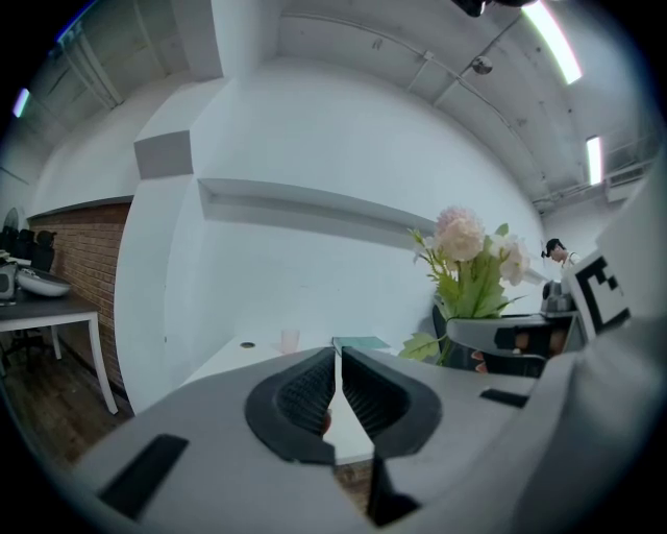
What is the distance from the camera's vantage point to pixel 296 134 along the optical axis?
0.657m

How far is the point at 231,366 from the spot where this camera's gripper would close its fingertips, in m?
0.537

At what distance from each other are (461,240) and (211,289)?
2.997 ft

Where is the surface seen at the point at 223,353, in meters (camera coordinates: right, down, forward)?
(-0.425, 0.329, 0.484)

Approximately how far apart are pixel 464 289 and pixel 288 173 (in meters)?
0.750

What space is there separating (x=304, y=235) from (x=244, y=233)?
0.308m

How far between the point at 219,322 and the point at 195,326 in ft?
0.472

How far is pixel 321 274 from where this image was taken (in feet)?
2.588

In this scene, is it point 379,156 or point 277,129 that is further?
point 379,156

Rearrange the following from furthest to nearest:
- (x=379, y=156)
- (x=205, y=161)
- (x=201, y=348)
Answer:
(x=379, y=156), (x=201, y=348), (x=205, y=161)

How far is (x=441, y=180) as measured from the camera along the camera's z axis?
858mm

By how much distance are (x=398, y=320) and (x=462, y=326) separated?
2.692 ft

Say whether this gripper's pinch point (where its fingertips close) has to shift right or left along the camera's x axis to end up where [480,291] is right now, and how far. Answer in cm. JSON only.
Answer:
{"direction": "right", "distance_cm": 15.2}

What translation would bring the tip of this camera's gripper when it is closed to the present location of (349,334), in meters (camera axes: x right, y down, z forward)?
(0.072, 0.304, 0.686)

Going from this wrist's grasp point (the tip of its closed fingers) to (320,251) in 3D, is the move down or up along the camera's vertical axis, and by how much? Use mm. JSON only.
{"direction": "up", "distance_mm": 132}

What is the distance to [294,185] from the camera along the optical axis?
63.6 cm

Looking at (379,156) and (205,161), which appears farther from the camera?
(379,156)

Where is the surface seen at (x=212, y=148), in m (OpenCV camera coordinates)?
(-0.609, -0.590, 0.550)

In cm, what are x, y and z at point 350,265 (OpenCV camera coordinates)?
(8.5, -1.0, 82.8)

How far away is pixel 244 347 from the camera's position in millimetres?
570

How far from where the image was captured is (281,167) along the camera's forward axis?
24.71 inches

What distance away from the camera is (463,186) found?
0.923 meters

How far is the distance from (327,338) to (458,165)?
5.210 feet

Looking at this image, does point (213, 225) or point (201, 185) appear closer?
point (201, 185)

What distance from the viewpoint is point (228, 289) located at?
2.226 feet

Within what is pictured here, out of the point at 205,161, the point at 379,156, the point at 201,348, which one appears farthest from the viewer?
the point at 379,156

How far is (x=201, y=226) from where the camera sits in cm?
65.2
